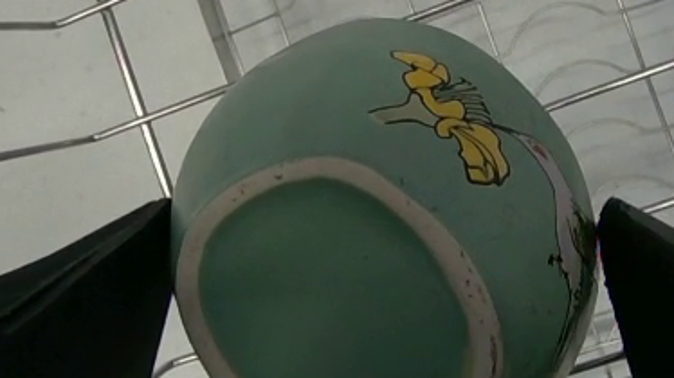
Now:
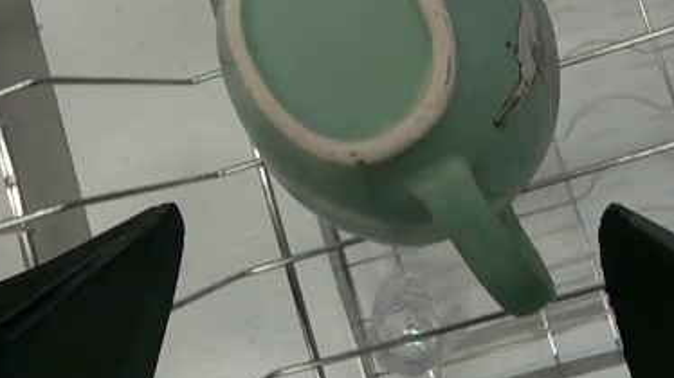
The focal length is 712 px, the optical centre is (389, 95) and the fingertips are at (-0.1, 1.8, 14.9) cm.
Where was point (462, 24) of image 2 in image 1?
[497, 278]
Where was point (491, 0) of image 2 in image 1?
[522, 211]
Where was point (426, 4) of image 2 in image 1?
[451, 271]
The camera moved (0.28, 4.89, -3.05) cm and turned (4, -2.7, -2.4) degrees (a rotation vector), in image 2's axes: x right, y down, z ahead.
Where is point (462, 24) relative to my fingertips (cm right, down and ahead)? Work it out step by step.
Same point in image 1: (497, 278)
Lens distortion: small
With the camera's turn undone = (497, 278) rotated by (-4, 2.7, 2.4) degrees = (525, 339)
Disparity in y = 339 - 24 = 315 px
Pixels from centre = 339 - 95 = 244 px
Depth = (focal length * move down - pixels from centre * move ahead) / disparity = (712 * 4.89 - 244 * (-3.05)) / 315 = (3481.68 - (-744.2)) / 315 = 4225.88 / 315 = 13.4 cm
Right of the camera = (x - centre x) * depth / focal length = (462 - 389) * 13.4 / 712 = 1.4 cm
Down from the camera = (y - centre y) * depth / focal length = (24 - 95) * 13.4 / 712 = -1.3 cm
Offset = (right, down, depth) - fingertips = (1.4, -1.3, 13.4) - (-0.1, 1.8, 14.9) = (1.5, -3.1, -1.5) cm
Between the fingers? no
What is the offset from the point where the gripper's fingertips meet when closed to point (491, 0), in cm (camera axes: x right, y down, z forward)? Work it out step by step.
Same point in image 1: (522, 211)
Lens distortion: small
With the camera's turn undone = (522, 211) rotated by (-4, 2.7, 2.4) degrees = (553, 270)
Disparity in y = 270 - 0 = 270 px
Pixels from centre = 270 - 95 = 175 px
Depth = (focal length * move down - pixels from centre * move ahead) / disparity = (712 * 4.89 - 175 * (-3.05)) / 270 = (3481.68 - (-533.75)) / 270 = 4015.43 / 270 = 14.9 cm
Right of the camera = (x - centre x) * depth / focal length = (491 - 389) * 14.9 / 712 = 2.1 cm
Down from the camera = (y - centre y) * depth / focal length = (0 - 95) * 14.9 / 712 = -2.0 cm
Offset = (right, down, depth) - fingertips = (2.1, -2.0, 14.9) - (-0.1, 1.8, 14.9) = (2.2, -3.8, 0.0) cm
Between the fingers? no
